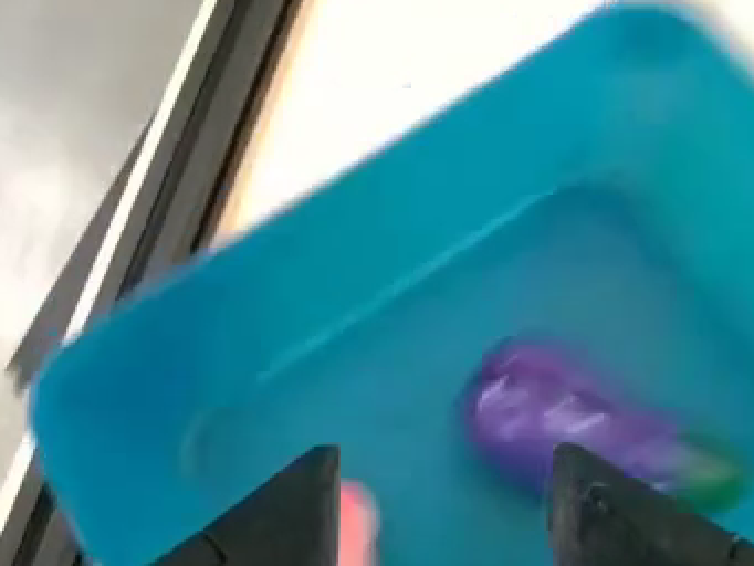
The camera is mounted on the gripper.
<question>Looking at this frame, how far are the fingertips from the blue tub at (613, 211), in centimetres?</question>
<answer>14.7 centimeters.</answer>
